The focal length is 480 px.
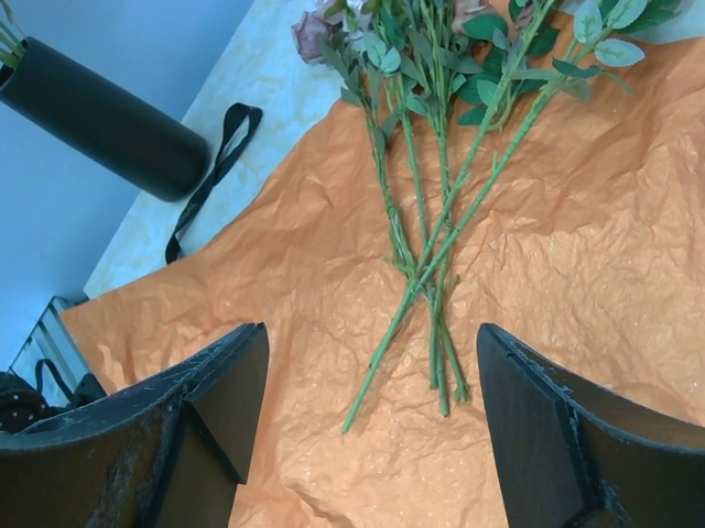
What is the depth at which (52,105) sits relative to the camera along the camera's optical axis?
1.644 feet

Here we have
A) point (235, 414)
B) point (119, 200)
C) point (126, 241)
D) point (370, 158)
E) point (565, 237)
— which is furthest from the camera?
point (119, 200)

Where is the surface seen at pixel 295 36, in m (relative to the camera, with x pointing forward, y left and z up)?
(0.542, 0.063, 0.257)

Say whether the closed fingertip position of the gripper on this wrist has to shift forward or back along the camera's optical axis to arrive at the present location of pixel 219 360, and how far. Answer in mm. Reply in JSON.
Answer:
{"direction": "back", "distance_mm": 39}

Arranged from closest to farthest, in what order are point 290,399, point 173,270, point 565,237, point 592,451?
point 592,451 → point 565,237 → point 290,399 → point 173,270

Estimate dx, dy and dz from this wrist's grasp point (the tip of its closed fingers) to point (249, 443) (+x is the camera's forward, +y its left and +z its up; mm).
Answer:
(-19, 33, -27)

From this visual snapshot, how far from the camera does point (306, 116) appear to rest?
1.785 feet

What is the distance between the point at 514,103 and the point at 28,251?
2.257ft

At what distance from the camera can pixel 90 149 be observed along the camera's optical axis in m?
0.550

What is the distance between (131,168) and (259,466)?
1.262ft

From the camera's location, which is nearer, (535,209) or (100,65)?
(535,209)

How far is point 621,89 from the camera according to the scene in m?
0.330

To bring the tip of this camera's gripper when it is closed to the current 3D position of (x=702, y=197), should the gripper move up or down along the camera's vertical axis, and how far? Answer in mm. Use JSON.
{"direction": "up", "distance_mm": 60}

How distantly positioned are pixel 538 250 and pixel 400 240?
11.4 centimetres

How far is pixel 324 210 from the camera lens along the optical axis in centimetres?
46.8

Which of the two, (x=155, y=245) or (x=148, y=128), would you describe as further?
(x=155, y=245)

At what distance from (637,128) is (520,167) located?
0.266ft

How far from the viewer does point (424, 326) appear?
36.2 cm

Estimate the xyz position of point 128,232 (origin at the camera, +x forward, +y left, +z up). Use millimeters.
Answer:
(689, 315, 44)

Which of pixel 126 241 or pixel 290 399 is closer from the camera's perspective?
pixel 290 399

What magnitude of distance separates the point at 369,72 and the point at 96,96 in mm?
295

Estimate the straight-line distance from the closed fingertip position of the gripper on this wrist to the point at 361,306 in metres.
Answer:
0.250

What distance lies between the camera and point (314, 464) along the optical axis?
0.369 meters

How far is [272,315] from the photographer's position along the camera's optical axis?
1.476 feet

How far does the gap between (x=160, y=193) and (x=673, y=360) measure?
579 mm

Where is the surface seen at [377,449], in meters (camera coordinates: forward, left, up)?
(0.347, -0.018, -0.136)

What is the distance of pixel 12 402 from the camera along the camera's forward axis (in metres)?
0.443
